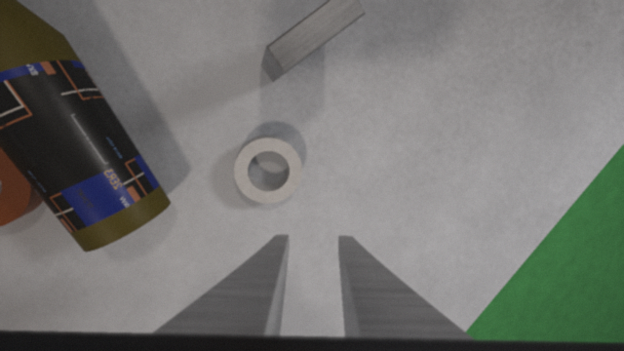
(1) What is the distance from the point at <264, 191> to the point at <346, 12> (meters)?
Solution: 0.136
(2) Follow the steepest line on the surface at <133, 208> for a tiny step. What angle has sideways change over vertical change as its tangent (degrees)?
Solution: 49
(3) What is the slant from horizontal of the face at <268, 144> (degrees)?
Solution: 0
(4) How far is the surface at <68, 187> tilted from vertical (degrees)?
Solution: 90
